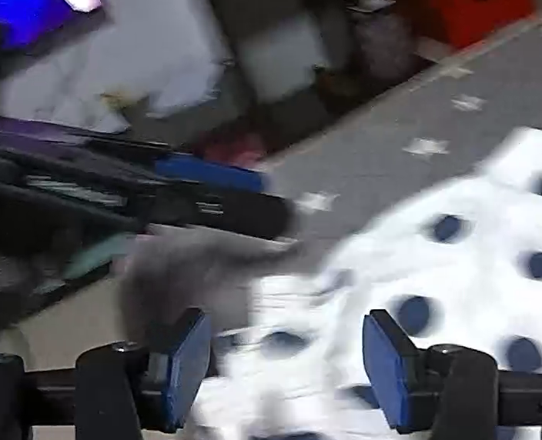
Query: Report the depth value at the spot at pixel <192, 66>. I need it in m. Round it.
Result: 1.92
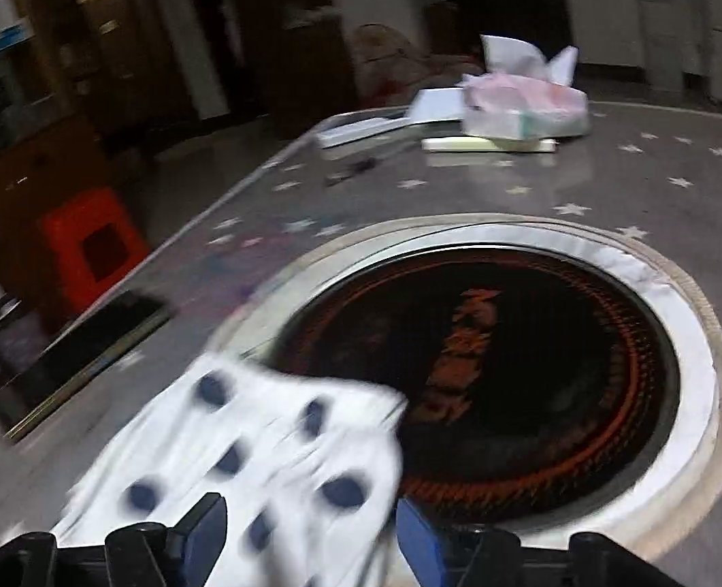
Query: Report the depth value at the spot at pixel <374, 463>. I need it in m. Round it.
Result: 0.20
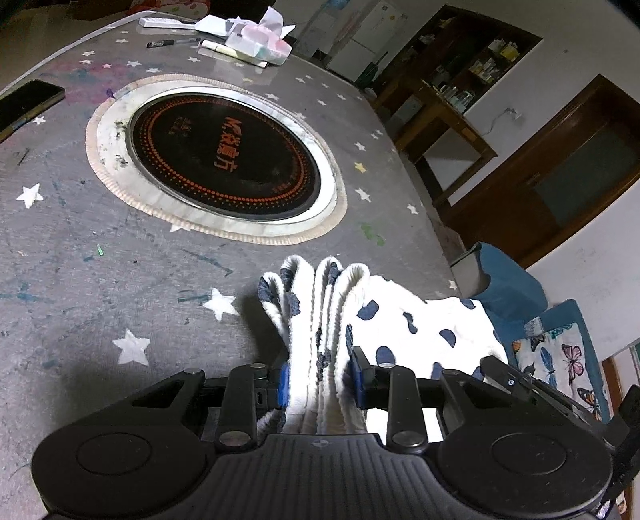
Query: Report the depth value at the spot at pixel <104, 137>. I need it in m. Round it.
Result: 0.20
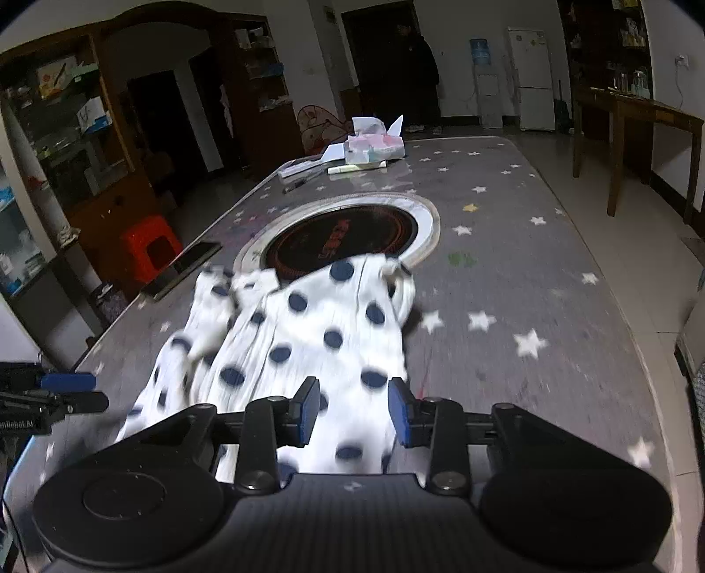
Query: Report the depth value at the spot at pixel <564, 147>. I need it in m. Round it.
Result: 2.75
